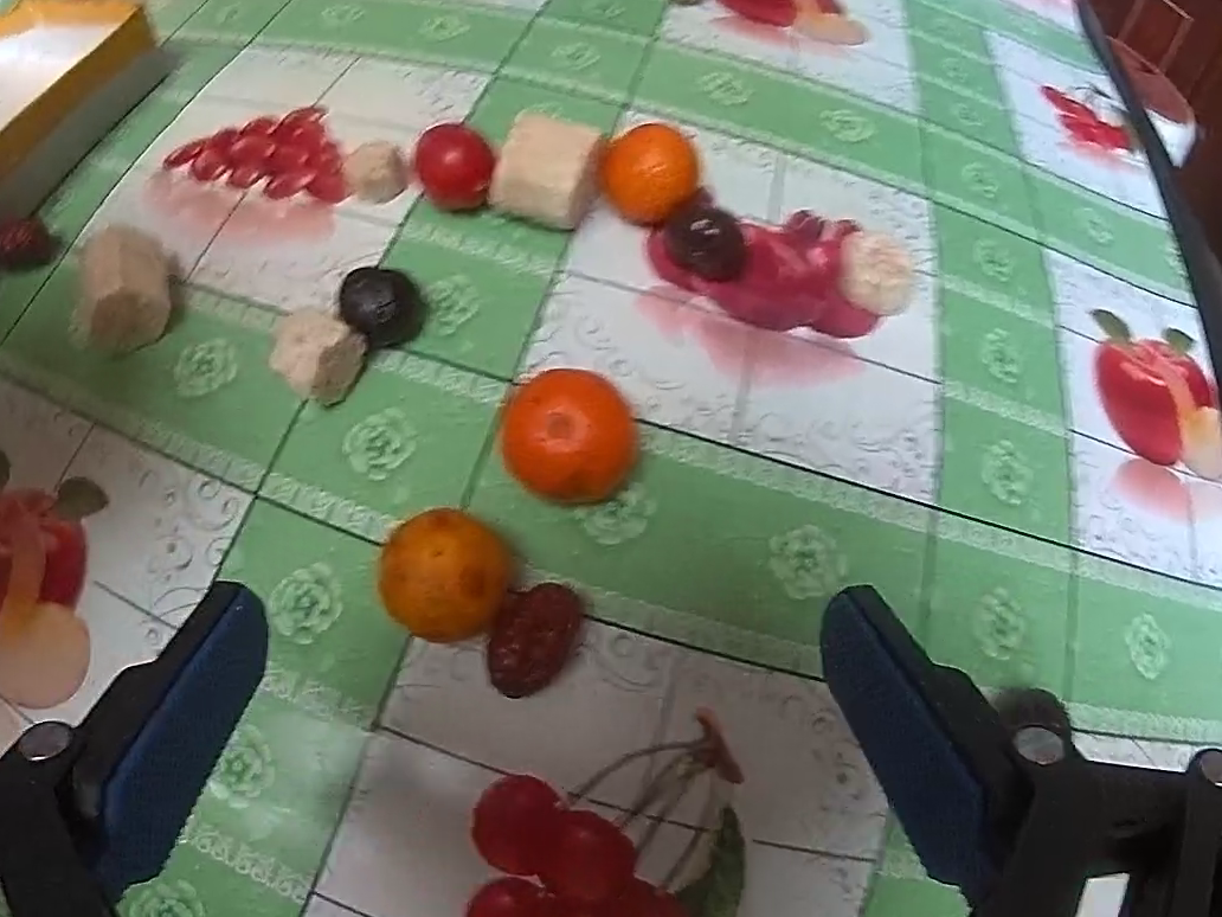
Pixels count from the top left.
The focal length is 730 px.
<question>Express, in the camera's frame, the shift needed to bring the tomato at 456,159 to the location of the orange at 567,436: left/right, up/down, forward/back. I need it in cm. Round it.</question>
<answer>Right 3 cm, then down 9 cm, then back 5 cm</answer>
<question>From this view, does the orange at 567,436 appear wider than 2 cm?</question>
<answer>Yes</answer>
